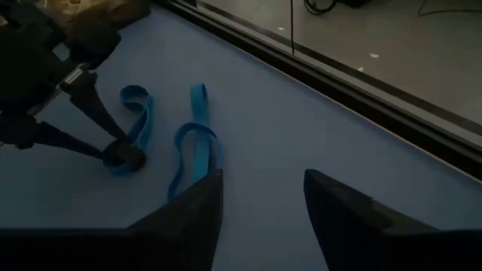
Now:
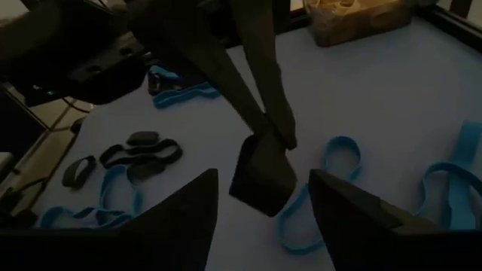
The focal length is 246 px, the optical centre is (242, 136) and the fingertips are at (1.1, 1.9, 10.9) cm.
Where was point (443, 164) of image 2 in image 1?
[191, 124]
